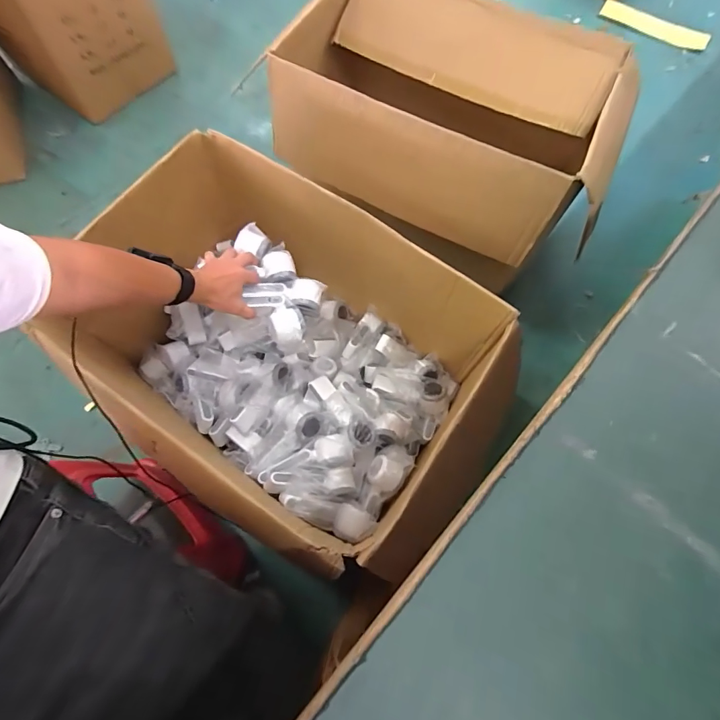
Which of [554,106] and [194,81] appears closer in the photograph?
[554,106]

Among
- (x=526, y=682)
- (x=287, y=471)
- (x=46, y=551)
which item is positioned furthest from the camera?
(x=287, y=471)

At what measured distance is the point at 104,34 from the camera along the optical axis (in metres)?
1.169

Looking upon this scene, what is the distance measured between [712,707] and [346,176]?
92.7 centimetres

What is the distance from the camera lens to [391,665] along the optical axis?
27.3 centimetres

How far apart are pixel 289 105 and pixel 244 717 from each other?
1018mm

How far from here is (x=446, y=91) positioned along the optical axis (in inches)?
38.21

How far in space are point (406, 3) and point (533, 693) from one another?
1.325 m

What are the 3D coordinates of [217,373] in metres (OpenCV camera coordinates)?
(-0.300, 0.028, 0.850)

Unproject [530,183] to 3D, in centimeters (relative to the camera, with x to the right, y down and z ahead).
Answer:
(31.7, -32.7, 74.8)

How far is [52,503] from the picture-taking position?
0.413m

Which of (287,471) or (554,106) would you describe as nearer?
(287,471)

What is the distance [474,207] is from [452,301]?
0.224 m

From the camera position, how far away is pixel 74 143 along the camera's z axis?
134.2cm

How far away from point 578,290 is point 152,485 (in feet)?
3.865

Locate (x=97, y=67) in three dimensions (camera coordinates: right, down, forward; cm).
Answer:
(-78.6, -87.5, 120.4)

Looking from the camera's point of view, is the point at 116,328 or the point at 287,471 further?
the point at 116,328

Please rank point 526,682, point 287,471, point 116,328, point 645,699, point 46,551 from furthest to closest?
point 116,328
point 287,471
point 46,551
point 526,682
point 645,699

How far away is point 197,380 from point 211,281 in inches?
11.75

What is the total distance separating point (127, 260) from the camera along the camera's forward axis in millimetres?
502

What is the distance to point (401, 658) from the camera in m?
0.276

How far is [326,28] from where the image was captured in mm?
992

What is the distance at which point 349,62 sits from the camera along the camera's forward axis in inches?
39.83
